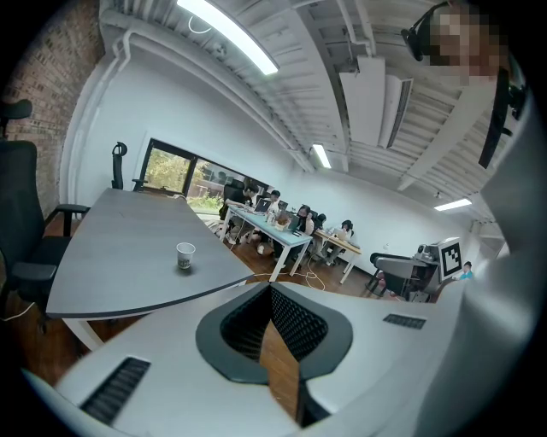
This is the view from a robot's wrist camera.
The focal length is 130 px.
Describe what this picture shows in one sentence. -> A wide-angle view from a gripper shows an office-like room with a cup on a grey table in front, people seated at desks in the background, and bright strip lights on the ceiling.
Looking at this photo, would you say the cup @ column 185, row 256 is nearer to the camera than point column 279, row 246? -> yes
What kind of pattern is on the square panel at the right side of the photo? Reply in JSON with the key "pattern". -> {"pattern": "black and white blocky marker pattern"}
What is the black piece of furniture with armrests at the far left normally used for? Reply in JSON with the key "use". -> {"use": "sitting"}
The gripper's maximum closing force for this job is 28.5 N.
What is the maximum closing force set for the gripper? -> The maximum closing force is 28.5 N.
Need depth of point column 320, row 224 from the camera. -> 2.55 metres
